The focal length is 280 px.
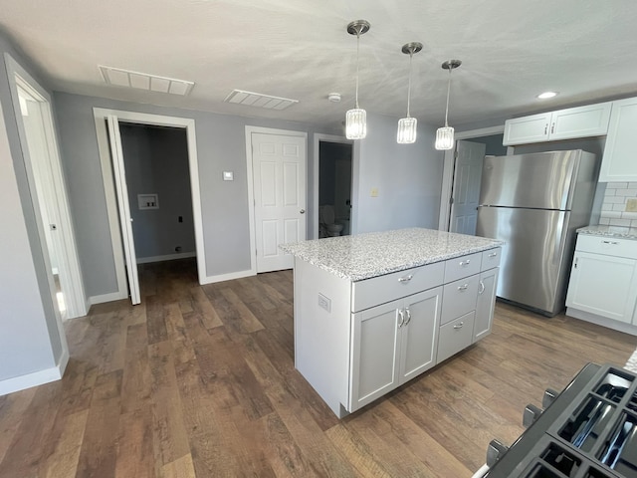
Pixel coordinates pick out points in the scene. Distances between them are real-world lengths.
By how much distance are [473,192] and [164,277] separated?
4.96 meters

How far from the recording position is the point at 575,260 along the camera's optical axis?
2.75m

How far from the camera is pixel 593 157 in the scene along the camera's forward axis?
2750 mm

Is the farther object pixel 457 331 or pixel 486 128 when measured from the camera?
pixel 486 128

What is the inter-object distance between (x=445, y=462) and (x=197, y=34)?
272 centimetres

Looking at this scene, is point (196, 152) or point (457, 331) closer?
point (457, 331)

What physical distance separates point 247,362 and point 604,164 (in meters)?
3.73

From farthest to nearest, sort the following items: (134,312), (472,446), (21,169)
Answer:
(134,312) → (21,169) → (472,446)

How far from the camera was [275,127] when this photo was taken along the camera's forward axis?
154 inches

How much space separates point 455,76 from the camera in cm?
230

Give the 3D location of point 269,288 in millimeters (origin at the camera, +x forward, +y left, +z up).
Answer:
(3643, 644, -644)

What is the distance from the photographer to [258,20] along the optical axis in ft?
5.08

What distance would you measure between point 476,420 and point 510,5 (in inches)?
88.2

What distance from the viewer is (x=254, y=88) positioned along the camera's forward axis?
2600mm

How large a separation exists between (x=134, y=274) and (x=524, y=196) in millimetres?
4246

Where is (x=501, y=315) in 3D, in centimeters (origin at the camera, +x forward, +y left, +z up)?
(294, -193, -80)

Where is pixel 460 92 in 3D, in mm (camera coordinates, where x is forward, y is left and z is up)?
(2688, -1367, 1415)

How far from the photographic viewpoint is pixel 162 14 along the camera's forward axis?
148 cm

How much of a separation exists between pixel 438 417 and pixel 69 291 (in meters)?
3.43

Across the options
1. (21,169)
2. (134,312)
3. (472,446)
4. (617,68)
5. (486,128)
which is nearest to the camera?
(472,446)

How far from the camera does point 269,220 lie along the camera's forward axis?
13.5 ft

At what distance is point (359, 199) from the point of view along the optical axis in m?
3.56

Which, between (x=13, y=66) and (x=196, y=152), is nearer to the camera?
(x=13, y=66)
